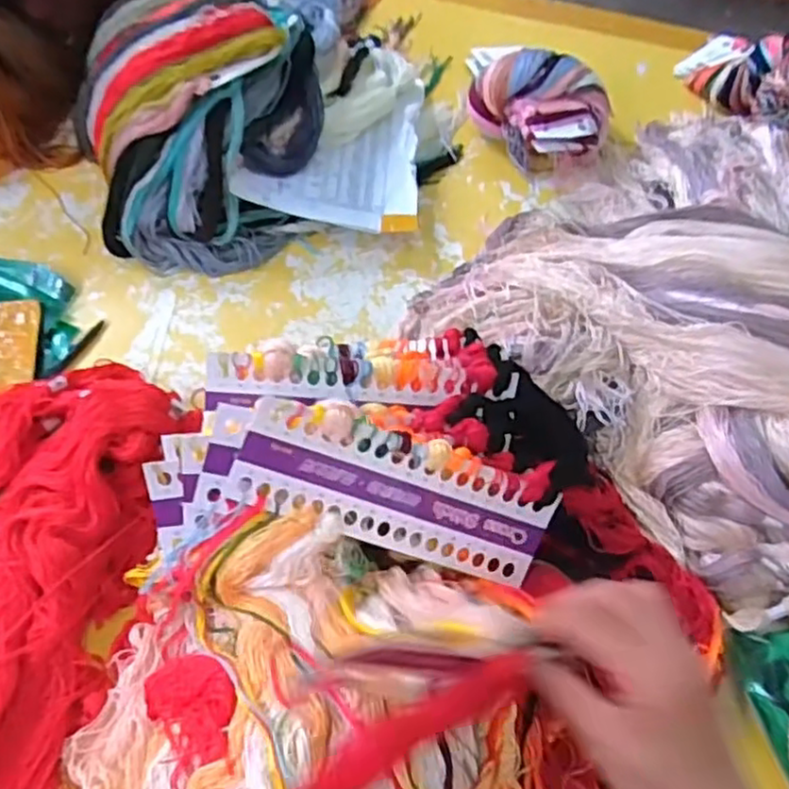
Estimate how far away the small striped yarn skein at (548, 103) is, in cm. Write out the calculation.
Edge pixels: (467, 108), (611, 108)
True span ~ 18.3 cm
Span in pixels = 611 - 467 = 144 px
Focal length ~ 690 px
Depth = focal length * true span / span in pixels = 690 * 18.3 / 144 = 87.7 cm
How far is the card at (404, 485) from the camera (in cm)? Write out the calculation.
Edge pixels: (244, 436), (543, 535)
True span ~ 23.4 cm
Span in pixels = sqrt((543 - 244)**2 + (535 - 436)**2) = 315 px
Depth = focal length * true span / span in pixels = 690 * 23.4 / 315 = 51.3 cm
